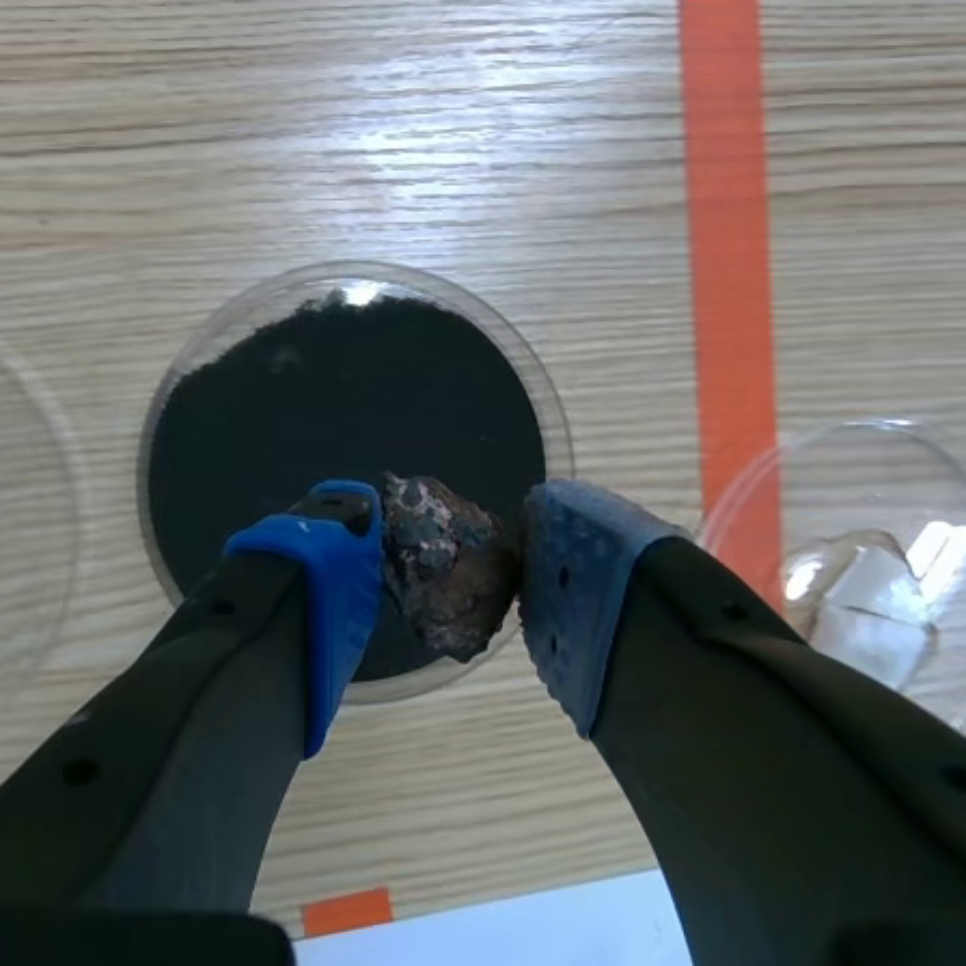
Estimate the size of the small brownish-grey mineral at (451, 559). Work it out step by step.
Actual span ≈ 2.9 cm
Edge pixels: (449, 491), (454, 657)
Span in the image = √((454 − 449)² + (657 − 491)²) = 166 px
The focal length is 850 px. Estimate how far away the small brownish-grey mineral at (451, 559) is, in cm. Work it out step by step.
Distance = focal length × actual span ÷ span in the image = 850 × 2.9 ÷ 166 = 14.8 cm
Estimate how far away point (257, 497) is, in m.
0.177
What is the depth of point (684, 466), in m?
0.196
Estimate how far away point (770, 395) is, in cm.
19.8
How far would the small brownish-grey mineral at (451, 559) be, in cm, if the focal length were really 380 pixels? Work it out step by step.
Distance = focal length × actual span ÷ span in the image = 380 × 2.9 ÷ 166 = 6.6 cm
